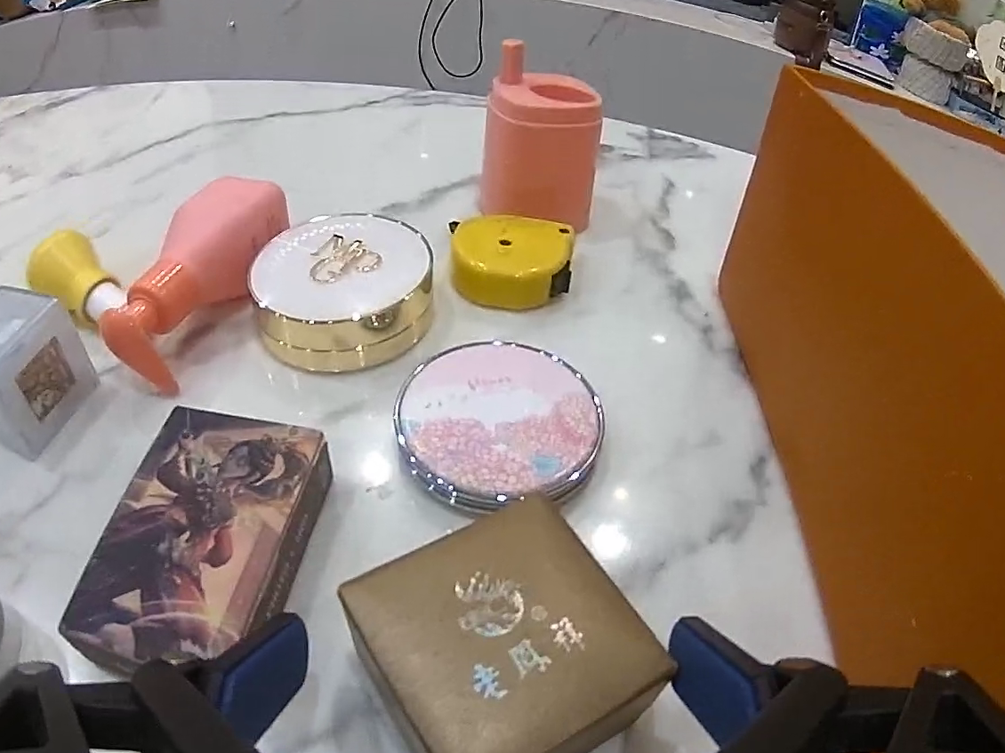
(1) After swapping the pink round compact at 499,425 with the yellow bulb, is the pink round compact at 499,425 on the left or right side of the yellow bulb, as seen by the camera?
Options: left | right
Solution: left
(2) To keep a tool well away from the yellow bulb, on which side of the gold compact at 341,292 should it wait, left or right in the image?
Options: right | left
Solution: right
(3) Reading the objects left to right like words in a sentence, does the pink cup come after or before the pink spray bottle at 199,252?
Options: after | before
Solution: after
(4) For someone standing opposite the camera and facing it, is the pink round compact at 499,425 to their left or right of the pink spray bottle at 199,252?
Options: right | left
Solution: left
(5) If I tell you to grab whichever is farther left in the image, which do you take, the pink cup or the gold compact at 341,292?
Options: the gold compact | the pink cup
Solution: the gold compact
